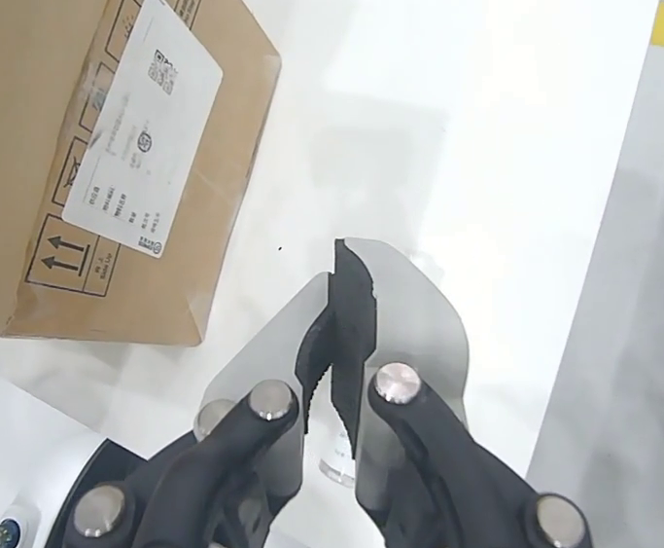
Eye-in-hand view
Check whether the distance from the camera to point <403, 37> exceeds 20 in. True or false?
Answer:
false
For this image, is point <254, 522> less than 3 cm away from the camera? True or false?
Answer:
false
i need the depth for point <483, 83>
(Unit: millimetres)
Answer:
It's 314 mm away.
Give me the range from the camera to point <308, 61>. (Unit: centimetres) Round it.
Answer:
Around 36 cm.
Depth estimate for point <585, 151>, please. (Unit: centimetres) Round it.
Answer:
28 cm.
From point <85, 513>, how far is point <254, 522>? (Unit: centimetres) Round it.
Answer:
It's about 3 cm.
